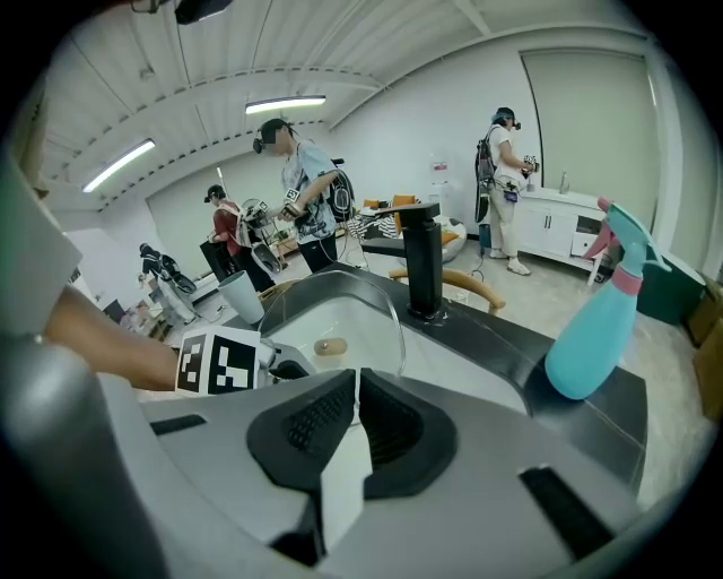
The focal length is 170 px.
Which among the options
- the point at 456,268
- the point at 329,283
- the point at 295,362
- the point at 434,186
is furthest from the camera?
the point at 434,186

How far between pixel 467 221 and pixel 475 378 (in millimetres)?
2776

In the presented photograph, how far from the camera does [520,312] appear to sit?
1.078 meters

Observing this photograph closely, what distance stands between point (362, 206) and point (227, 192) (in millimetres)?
3079

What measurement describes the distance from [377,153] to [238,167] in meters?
2.964

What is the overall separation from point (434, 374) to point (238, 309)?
0.444 metres

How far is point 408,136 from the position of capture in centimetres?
223.5

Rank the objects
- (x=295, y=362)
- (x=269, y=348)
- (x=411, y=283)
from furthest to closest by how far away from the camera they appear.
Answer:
(x=411, y=283) → (x=295, y=362) → (x=269, y=348)

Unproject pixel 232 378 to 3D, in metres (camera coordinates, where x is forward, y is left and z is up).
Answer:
(0.121, 0.119, -0.084)

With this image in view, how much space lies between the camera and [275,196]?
342.0 cm

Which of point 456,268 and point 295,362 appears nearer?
point 295,362

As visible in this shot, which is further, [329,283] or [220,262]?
[220,262]

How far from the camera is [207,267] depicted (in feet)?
9.914

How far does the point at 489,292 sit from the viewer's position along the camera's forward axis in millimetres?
404

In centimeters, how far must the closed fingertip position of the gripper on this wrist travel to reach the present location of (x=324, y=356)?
23.5

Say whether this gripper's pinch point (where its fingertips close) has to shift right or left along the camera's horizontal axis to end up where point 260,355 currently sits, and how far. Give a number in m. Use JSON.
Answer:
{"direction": "left", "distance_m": 0.107}

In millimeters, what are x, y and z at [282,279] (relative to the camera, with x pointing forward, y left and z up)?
(2676, 1333, 90)

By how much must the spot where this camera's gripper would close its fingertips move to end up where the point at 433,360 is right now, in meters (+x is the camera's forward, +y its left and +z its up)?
(0.128, -0.112, -0.060)

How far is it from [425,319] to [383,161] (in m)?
3.587

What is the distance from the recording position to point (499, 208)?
1410 mm

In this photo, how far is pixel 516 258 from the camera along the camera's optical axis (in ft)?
5.019

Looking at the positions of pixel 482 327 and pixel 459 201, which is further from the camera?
pixel 459 201

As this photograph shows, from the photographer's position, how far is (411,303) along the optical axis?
0.972 ft

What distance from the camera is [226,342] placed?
5.09 inches

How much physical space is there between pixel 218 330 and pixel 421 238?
252 millimetres

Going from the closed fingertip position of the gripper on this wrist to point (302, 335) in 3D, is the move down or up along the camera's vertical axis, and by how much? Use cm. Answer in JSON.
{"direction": "down", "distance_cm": 6.0}

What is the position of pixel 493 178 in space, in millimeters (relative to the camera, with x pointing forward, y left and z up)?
(1312, -1316, 1087)
